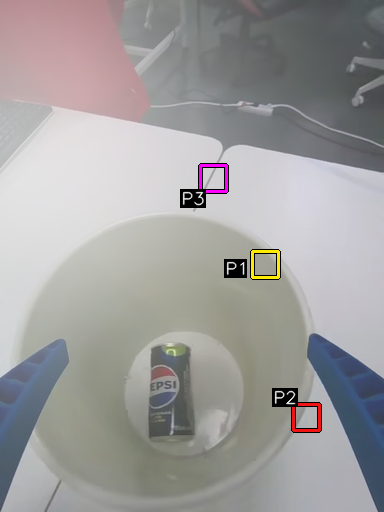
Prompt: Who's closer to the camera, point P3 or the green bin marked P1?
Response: the green bin marked P1

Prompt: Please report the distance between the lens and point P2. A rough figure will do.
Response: 38 centimetres

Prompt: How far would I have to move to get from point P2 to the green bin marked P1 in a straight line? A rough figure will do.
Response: 24 centimetres

